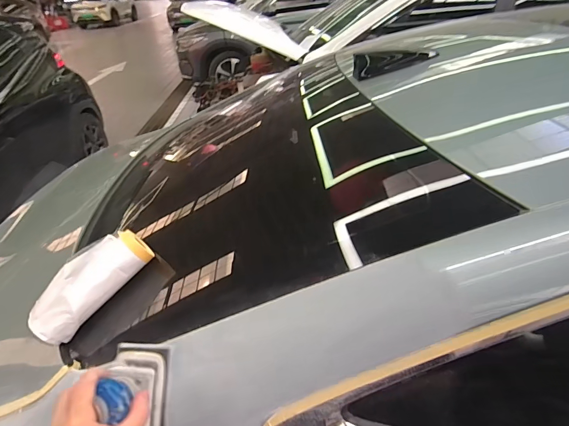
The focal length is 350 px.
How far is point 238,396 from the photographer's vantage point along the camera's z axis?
43.0cm

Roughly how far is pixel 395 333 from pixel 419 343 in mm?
29

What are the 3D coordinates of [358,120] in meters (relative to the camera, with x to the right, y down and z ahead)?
(0.446, -0.554, 2.086)

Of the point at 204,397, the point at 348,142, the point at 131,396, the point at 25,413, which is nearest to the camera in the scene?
the point at 131,396

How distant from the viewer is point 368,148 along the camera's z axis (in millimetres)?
2074

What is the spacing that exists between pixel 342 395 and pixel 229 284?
0.583 meters

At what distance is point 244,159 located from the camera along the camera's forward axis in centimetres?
157.7

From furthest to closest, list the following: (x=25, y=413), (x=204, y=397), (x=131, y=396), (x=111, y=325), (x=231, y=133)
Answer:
(x=231, y=133) > (x=111, y=325) > (x=25, y=413) > (x=204, y=397) > (x=131, y=396)

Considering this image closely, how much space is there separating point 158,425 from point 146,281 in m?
0.247

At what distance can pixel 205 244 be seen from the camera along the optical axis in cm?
108.7

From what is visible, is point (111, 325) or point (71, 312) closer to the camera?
point (71, 312)

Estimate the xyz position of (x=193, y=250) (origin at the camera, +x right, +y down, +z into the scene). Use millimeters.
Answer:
(-280, 115, 1071)

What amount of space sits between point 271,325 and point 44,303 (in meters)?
0.369

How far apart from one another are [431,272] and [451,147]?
3.696 ft

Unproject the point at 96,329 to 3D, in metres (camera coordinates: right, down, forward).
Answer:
(-0.317, 0.196, 0.586)

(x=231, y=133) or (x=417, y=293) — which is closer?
(x=417, y=293)

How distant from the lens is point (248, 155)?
1.580m

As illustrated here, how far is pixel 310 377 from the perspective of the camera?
0.430 metres

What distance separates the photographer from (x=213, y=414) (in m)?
0.430

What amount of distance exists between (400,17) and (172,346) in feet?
7.778

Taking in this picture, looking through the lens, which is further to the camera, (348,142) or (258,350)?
(348,142)

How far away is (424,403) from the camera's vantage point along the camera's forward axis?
1.398ft

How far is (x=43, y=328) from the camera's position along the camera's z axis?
538mm
